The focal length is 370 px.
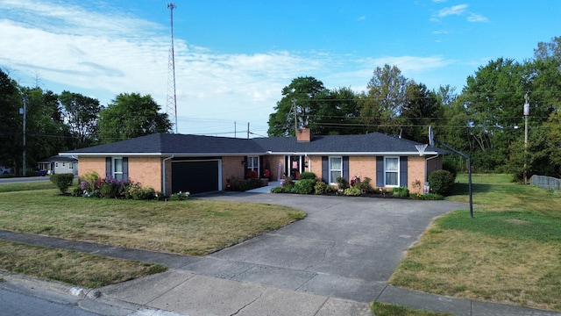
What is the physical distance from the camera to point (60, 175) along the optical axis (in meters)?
21.0

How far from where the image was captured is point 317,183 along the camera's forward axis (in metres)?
20.9

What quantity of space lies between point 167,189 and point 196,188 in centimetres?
229

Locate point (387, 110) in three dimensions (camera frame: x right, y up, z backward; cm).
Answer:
(1413, 629, -4919)

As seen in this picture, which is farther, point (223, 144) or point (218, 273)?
point (223, 144)

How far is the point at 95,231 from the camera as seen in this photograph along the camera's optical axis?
10906 mm

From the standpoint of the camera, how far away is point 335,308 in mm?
5406

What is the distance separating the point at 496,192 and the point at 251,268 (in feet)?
64.2

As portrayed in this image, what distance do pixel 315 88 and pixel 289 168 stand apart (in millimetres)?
28178

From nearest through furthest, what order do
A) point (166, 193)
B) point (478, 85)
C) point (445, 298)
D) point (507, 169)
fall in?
point (445, 298) < point (166, 193) < point (507, 169) < point (478, 85)

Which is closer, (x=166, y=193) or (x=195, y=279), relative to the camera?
(x=195, y=279)

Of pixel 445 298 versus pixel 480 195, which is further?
pixel 480 195

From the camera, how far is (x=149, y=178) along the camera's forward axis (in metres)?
19.3

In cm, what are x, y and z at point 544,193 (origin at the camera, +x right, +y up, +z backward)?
(1627, -219, -2300)

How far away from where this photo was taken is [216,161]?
22.7m

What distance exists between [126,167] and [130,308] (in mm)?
15834

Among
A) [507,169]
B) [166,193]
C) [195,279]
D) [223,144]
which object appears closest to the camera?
[195,279]

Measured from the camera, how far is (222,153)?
2253cm

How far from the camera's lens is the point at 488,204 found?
1616 centimetres

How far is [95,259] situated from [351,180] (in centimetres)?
1532

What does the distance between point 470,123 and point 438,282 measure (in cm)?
5338

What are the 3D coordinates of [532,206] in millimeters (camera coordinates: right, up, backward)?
(11117, -2146, -16484)

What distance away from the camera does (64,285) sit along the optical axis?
6457 mm
